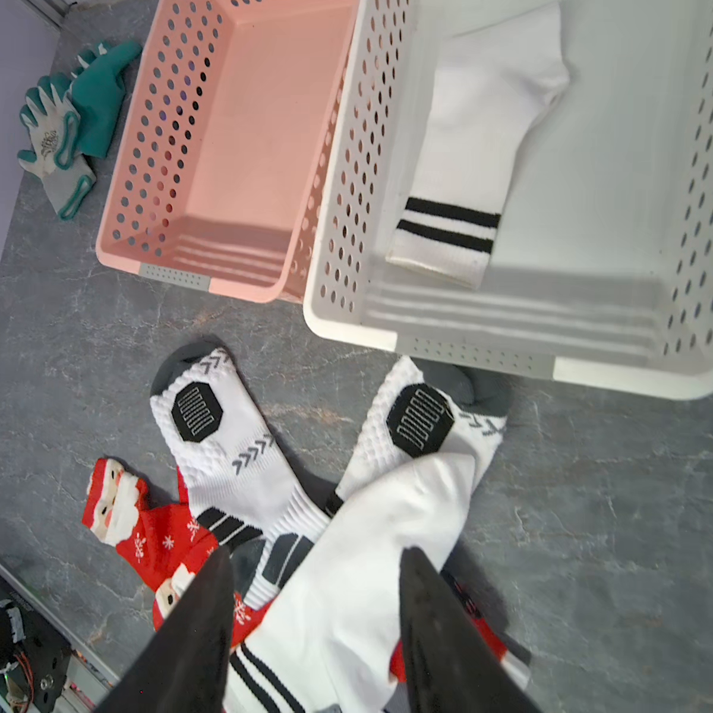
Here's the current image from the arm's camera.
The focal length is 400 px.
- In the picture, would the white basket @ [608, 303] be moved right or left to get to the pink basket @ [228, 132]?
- Left.
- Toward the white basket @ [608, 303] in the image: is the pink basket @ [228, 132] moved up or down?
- Down.
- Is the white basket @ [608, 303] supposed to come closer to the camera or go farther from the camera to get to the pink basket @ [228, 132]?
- Farther.
